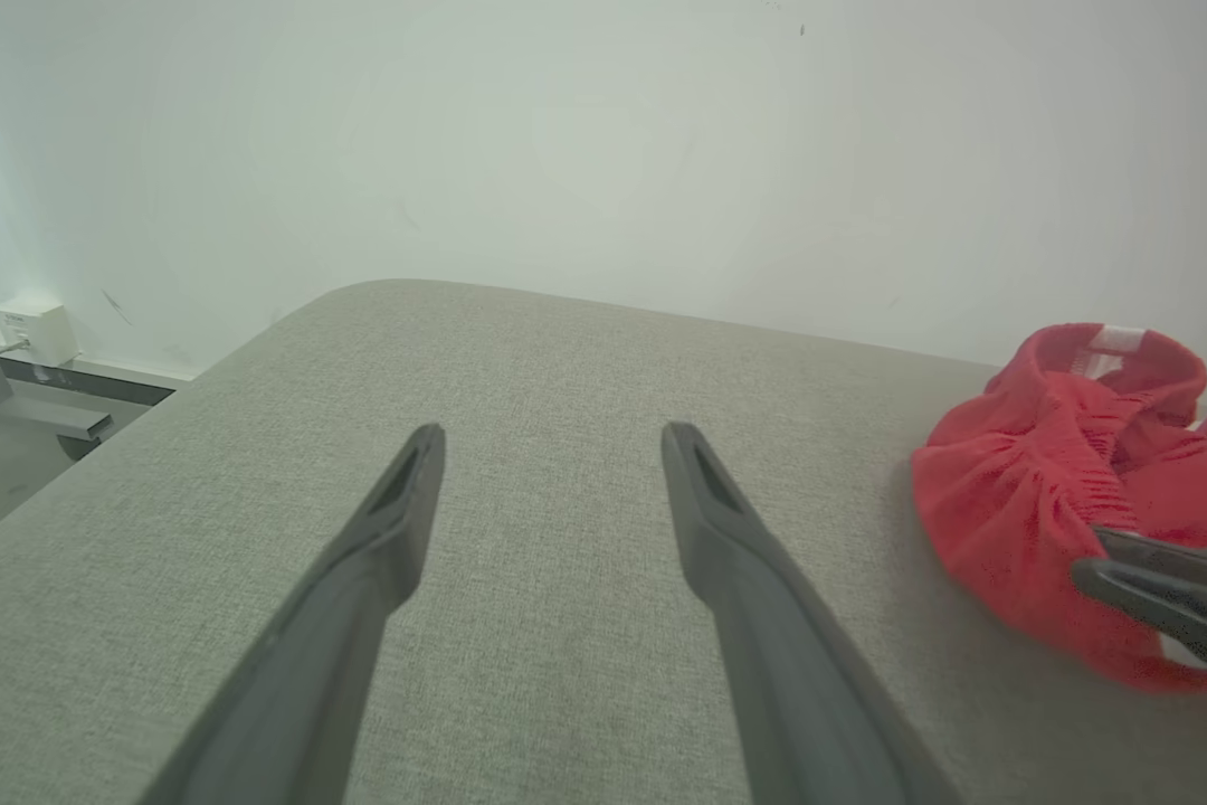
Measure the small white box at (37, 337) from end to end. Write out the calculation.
True size ≈ 10.1 cm
Opposite edges: (25, 298), (47, 365)
Apparent size = √((47 - 25)² + (365 - 298)²) = 71 px
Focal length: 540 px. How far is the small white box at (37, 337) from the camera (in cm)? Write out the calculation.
Distance = focal length × true size / apparent size = 540 × 10.1 / 71 = 76.8 cm
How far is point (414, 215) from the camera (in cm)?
63.4
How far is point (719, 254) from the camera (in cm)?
60.6
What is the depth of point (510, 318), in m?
0.437
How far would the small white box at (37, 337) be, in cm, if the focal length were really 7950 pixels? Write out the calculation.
Distance = focal length × true size / apparent size = 7950 × 10.1 / 71 = 1130.9 cm
